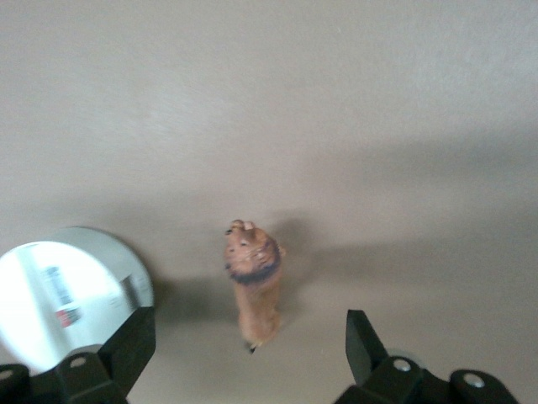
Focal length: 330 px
After going 2 cm forward, am I still short of the freed lion near (253, 282)?
a) Yes
b) No
Answer: a
Based on the hand-eye camera, up or down to aim at the freed lion near (253, 282)?
a) up
b) down
Answer: a
